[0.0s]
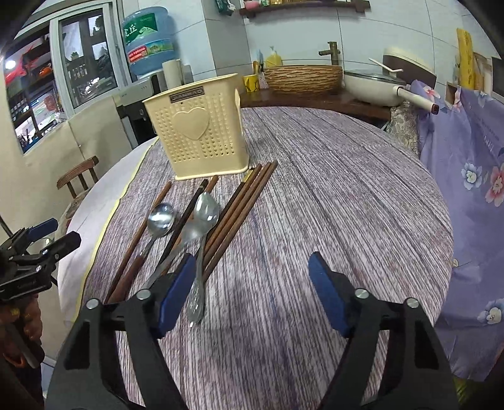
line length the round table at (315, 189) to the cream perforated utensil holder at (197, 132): 18.7 cm
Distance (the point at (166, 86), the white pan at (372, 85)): 86.0 cm
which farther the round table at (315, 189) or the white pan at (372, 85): the white pan
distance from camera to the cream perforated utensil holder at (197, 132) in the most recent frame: 26.4 cm
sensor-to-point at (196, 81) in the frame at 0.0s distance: 86.0 cm
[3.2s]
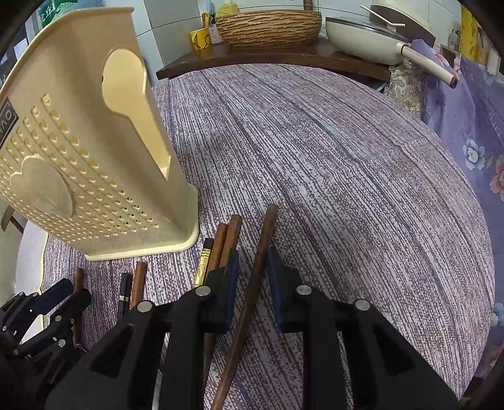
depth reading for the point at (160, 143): 10.7 cm
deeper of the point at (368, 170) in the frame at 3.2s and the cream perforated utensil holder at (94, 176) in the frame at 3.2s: the point at (368, 170) in the frame at 3.2s
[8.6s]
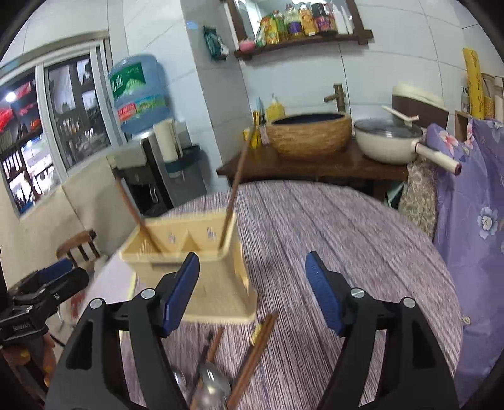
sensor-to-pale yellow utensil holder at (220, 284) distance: 18.9 cm
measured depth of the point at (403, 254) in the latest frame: 25.8 cm
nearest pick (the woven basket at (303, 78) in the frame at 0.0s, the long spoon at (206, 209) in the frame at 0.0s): the long spoon
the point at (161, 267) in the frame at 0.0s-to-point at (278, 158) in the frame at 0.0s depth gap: 14.0 cm
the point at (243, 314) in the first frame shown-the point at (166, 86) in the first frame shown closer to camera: the point at (243, 314) in the first frame shown
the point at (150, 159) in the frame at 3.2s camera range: 8.3 cm
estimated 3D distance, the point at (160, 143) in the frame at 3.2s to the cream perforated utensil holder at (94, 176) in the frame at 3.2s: 5.1 cm
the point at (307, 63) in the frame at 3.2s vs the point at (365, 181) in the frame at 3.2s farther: the point at (307, 63) in the frame at 3.2s
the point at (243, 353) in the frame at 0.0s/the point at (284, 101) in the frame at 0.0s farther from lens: the point at (284, 101) in the frame at 0.0s
